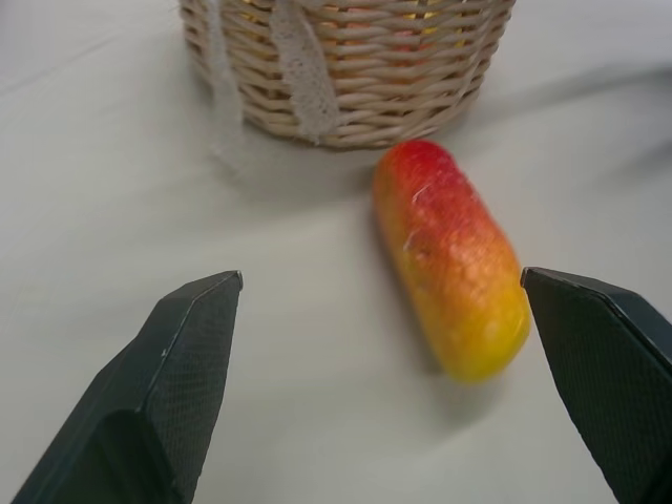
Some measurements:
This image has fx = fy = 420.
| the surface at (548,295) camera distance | 3.6 inches |
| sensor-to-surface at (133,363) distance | 2.4 inches |
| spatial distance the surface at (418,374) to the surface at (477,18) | 6.1 inches |
